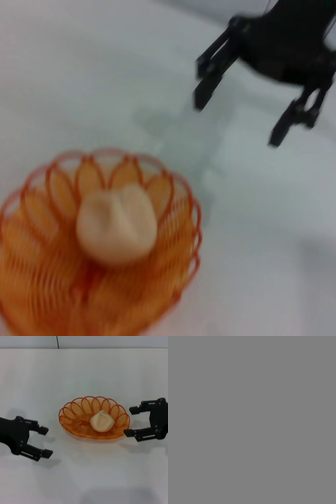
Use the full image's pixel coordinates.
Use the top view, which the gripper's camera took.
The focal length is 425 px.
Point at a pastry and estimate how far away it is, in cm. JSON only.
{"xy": [117, 225], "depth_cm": 28.0}
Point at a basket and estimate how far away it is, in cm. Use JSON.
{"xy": [41, 280], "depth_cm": 27.7}
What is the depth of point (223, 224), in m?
0.38
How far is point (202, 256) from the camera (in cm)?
34.9
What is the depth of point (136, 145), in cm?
43.0
